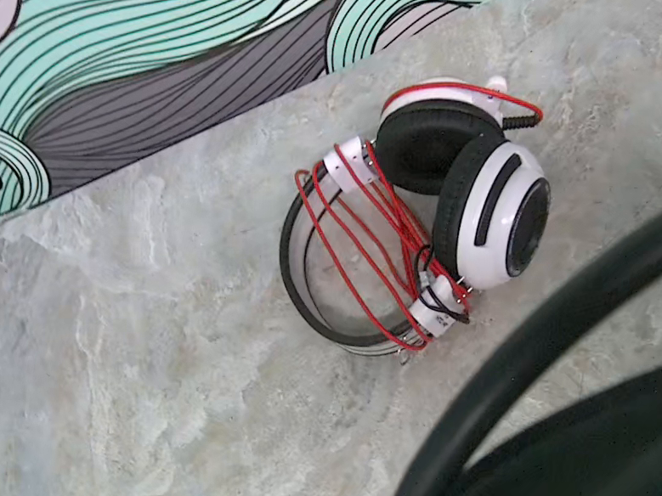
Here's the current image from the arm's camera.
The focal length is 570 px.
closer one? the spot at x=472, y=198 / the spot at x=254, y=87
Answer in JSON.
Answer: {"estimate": "spot at x=472, y=198"}
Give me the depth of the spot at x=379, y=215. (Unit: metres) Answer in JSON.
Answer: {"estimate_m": 0.520}
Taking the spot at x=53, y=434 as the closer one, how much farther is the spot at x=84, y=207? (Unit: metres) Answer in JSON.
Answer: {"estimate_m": 0.136}
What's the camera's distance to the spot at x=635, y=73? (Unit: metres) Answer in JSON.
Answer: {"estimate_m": 0.506}
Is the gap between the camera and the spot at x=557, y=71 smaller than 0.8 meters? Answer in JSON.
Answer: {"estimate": true}
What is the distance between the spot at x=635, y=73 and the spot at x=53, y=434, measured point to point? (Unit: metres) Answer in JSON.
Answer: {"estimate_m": 0.591}
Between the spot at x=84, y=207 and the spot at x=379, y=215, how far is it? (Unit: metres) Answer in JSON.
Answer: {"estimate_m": 0.332}
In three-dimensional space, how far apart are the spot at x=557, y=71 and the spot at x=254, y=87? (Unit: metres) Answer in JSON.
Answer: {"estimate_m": 0.309}
